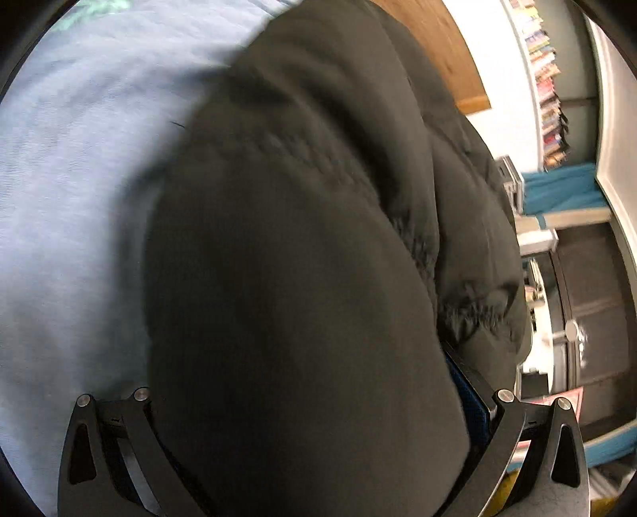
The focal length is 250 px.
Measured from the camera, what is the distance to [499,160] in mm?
1406

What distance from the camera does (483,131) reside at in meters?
1.27

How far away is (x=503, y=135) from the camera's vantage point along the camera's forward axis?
1231 millimetres

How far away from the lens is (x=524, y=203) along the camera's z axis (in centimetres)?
151.1

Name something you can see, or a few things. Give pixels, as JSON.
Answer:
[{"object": "large black padded jacket", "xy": [303, 247]}, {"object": "light blue cover", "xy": [72, 191]}, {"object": "wooden headboard", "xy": [446, 52]}]

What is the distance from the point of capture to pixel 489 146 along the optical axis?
1363mm

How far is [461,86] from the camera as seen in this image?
986mm

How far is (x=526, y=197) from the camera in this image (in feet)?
4.84

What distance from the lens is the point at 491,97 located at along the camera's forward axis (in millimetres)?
999
